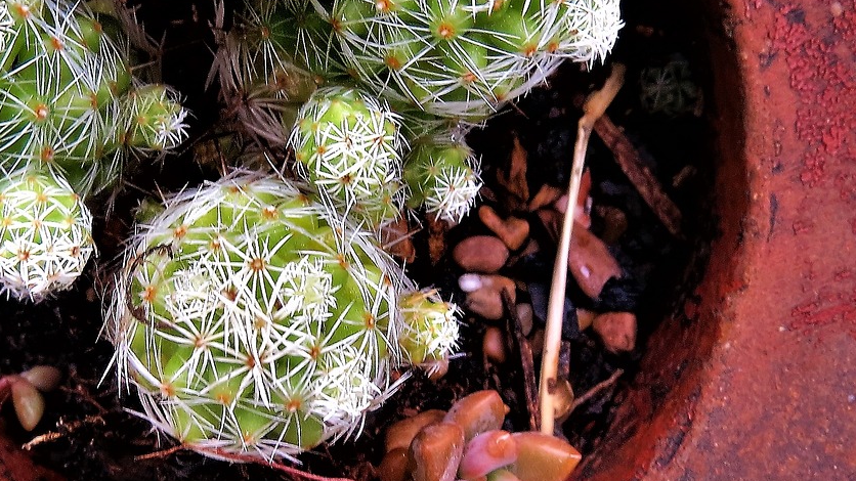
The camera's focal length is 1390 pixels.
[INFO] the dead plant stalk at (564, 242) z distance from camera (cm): 22.4
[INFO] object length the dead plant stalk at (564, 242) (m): 0.060
